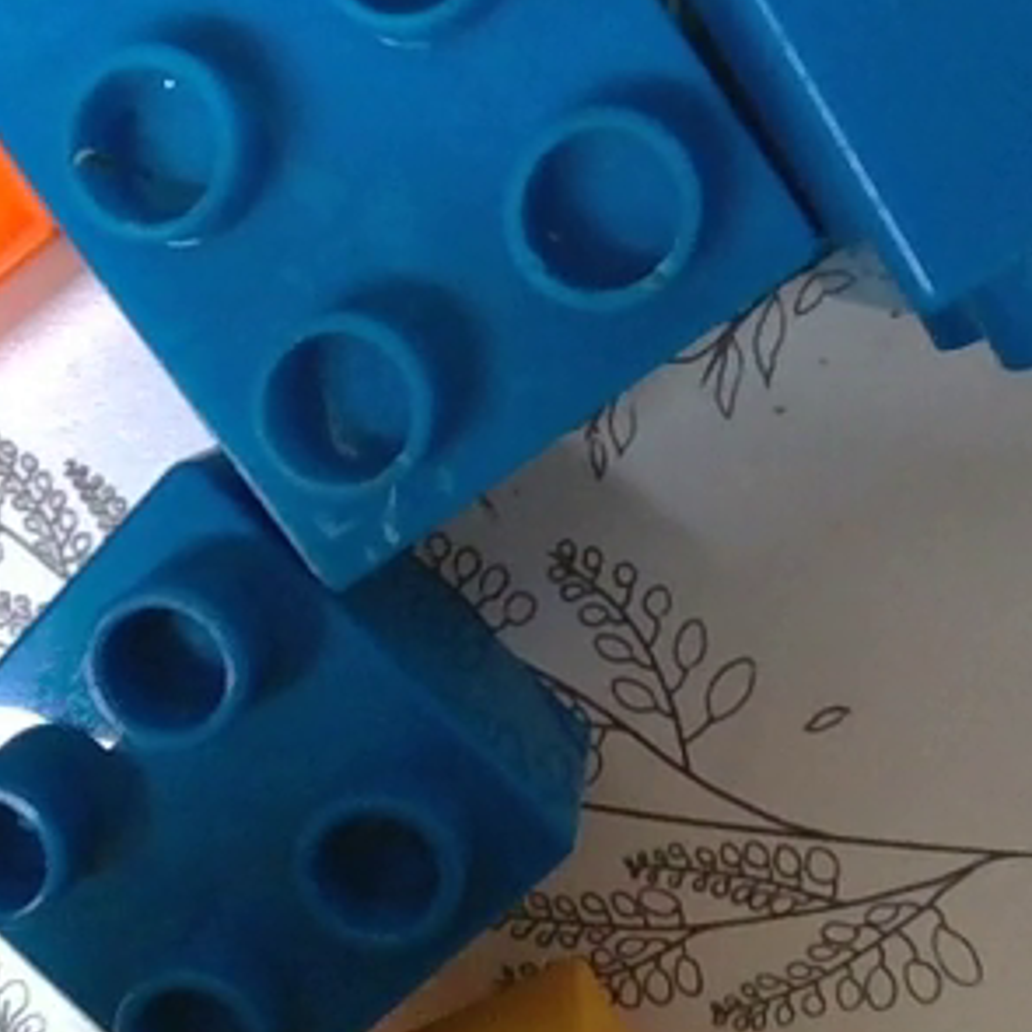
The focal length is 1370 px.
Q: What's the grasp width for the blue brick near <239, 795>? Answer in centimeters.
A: 3.0
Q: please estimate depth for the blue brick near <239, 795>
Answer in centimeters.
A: 7.7
